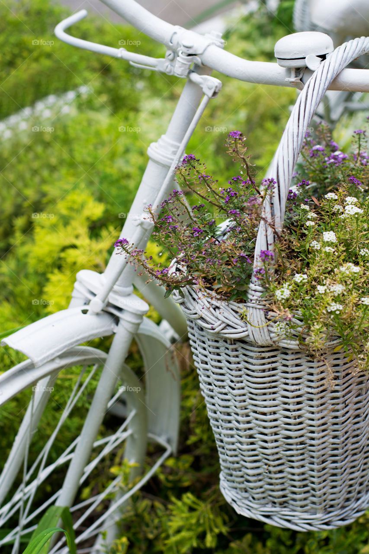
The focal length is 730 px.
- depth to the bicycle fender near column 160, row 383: 0.820 metres
